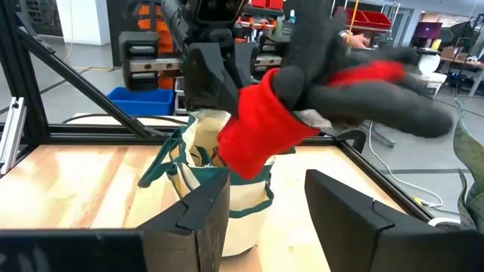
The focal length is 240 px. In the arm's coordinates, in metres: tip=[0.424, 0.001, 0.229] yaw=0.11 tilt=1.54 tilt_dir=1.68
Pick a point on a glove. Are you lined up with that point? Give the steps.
Glove: pixel (303, 106)
Going straight down, the gripper lands: below the image
Gap right in the image ≈ 0.028 m
Gap up in the image ≈ 0.066 m
Image right, in the arm's axes = (cos(yaw), sin(yaw)) = (cos(0.11), sin(0.11)) = (0.994, 0.110)
Image up, in the arm's axes = (-sin(yaw), cos(yaw)) = (-0.110, 0.994)
Move = gap right × image right + gap up × image up = 0.028 × (0.994, 0.110) + 0.066 × (-0.110, 0.994) = (0.021, 0.069) m
New position = tip + move = (0.424, 0.001) + (0.021, 0.069) = (0.445, 0.070) m
Length of the move = √(0.021² + 0.069²) = 0.072 m
Lined up (within 0.02 m)? 0.072 ≥ 0.02, so no
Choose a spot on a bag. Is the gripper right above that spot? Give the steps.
Bag: pixel (246, 198)
Going straight down, the gripper lands: below the image
Gap right in the image ≈ 0.000 m
Gap up in the image ≈ 0.120 m
Image right, in the arm's axes = (cos(yaw), sin(yaw)) = (cos(0.11), sin(0.11)) = (0.994, 0.110)
Image up, in the arm's axes = (-sin(yaw), cos(yaw)) = (-0.110, 0.994)
Move = gap right × image right + gap up × image up = 0.000 × (0.994, 0.110) + 0.120 × (-0.110, 0.994) = (-0.013, 0.119) m
New position = tip + move = (0.424, 0.001) + (-0.013, 0.119) = (0.411, 0.120) m
Length of the move = √((-0.013)² + 0.119²) = 0.120 m
Lined up (within 0.02 m)? 0.120 ≥ 0.02, so no
